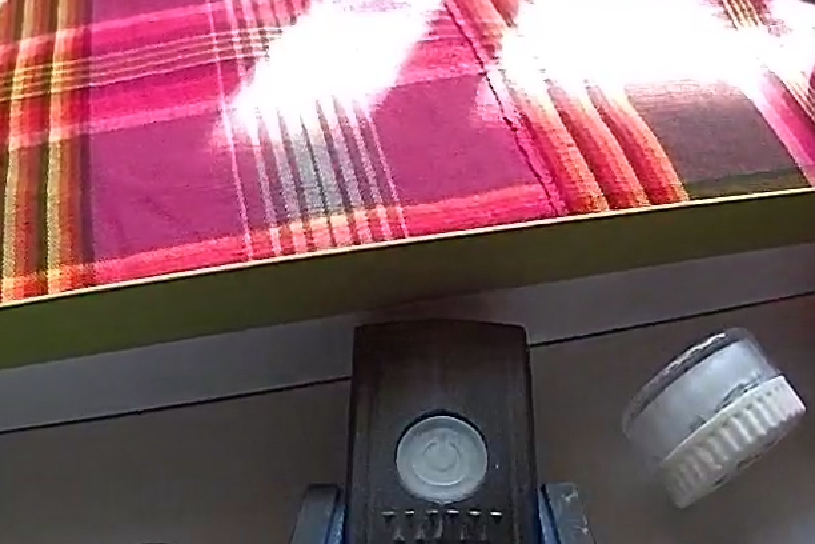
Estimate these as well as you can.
Question: Which side of centre would the plaid cloth located at (175, 88) appear on in a copy of this photo wrongly mirrored left-to-right twice, right or left?
Answer: Left

Question: If a pan meant to centre the plaid cloth located at (175, 88) went the right way but far too far, which edge of the view would the plaid cloth located at (175, 88) drift toward, left or right?
Answer: Right

Question: If the white ribbed jar were nudged toward the picture's centre line, which way would it travel, left or right?
Answer: Left

Question: If this picture were projected onto a screen, which side would the white ribbed jar be on for the audience in front: right or left?
Answer: Right

